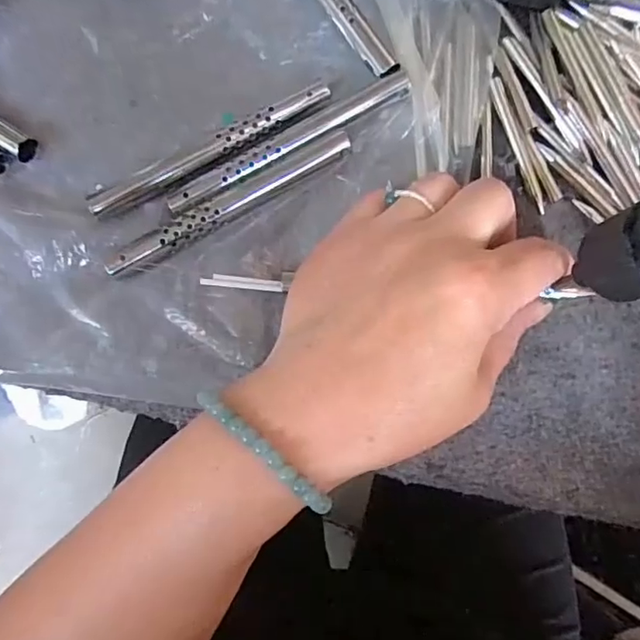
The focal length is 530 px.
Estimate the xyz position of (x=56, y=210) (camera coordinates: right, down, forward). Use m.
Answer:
(-0.109, -0.045, 0.220)

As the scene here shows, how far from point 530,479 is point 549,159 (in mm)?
134

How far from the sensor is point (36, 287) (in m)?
0.219

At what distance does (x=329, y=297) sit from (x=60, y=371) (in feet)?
0.380

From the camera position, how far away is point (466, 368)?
0.548 ft

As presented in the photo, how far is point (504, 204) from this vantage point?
0.624 feet

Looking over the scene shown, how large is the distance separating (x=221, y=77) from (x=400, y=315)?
141mm

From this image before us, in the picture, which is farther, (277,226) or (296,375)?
(277,226)

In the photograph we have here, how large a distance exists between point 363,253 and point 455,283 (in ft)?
0.117

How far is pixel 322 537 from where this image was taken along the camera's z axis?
0.459 m

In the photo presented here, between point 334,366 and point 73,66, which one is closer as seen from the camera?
point 334,366

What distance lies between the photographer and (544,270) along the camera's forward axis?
0.179m

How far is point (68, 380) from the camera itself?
0.214 meters

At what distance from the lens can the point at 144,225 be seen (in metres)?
0.221

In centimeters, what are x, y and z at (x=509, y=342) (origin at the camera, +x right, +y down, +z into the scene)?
(6.9, 0.8, 19.3)

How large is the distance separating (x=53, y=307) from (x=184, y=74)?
0.115 metres

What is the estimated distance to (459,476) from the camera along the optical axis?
0.217m

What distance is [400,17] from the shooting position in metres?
0.222

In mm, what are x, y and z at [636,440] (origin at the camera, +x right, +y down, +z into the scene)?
(131, 50, 220)

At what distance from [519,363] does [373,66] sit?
13.7 centimetres
